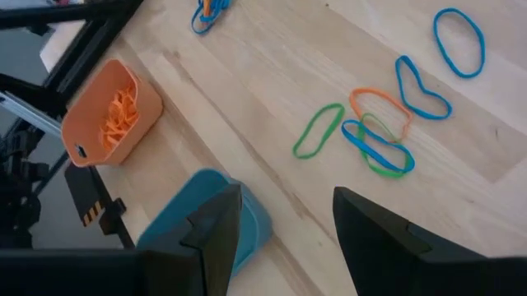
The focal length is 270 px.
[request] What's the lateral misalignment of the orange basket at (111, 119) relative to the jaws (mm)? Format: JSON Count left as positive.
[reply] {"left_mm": 257}
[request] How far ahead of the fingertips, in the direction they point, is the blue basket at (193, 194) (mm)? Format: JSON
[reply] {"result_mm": 177}
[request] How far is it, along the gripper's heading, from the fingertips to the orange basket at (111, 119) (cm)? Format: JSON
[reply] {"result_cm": 31.9}
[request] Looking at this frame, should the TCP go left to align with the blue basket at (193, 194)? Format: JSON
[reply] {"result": true}
